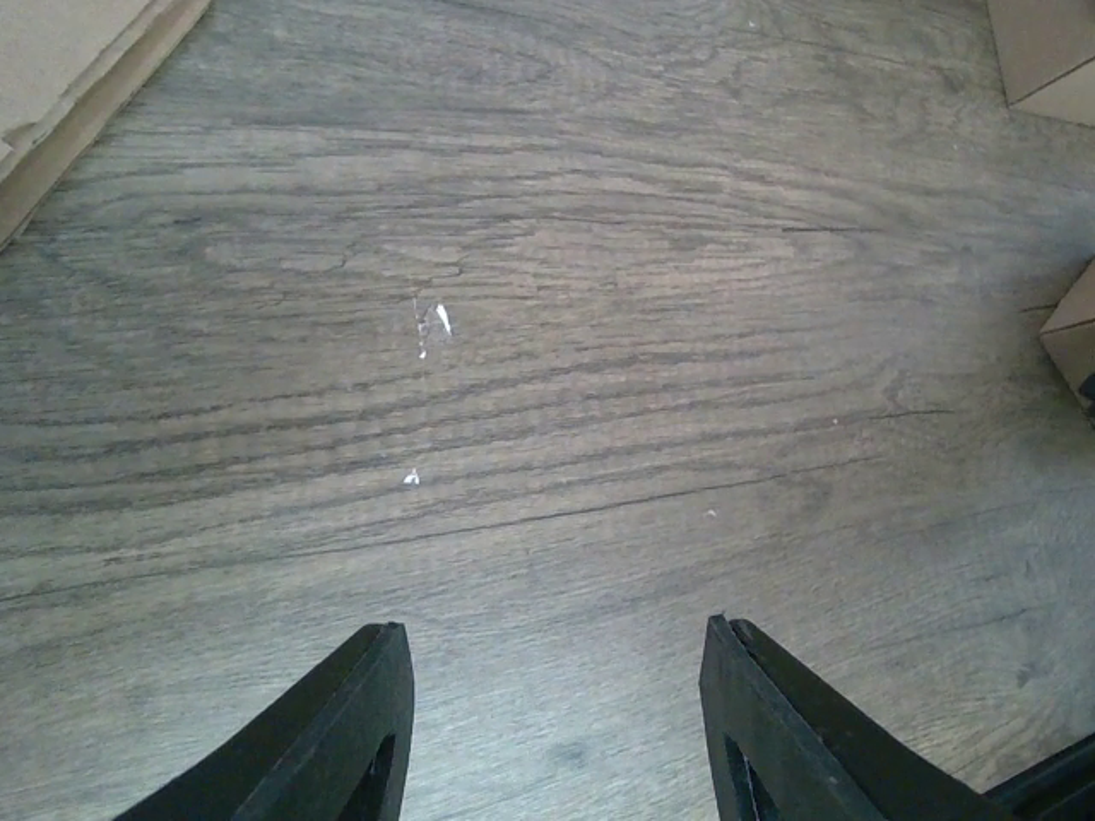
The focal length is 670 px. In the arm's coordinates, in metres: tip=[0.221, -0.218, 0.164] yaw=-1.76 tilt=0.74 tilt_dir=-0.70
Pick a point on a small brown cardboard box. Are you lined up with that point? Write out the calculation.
Small brown cardboard box: pixel (1070, 329)
Where the gripper would land if lowered straight down: (378, 597)
Error right in the picture: about 0.401 m
Error up in the picture: about 0.144 m
Picture right, in the arm's axes = (cos(yaw), sin(yaw)) = (cos(-1.76), sin(-1.76)) = (-0.188, -0.982)
Picture up, in the arm's axes = (-sin(yaw), cos(yaw)) = (0.982, -0.188)
Move = error right * picture right + error up * picture up = 0.401 * (-0.188, -0.982) + 0.144 * (0.982, -0.188) = (0.066, -0.421) m
New position = tip + move = (0.221, -0.218) + (0.066, -0.421) = (0.287, -0.639) m
Length of the move = sqrt(0.066^2 + (-0.421)^2) = 0.426 m
Lined up (within 0.02 m)? 0.426 >= 0.02, so no
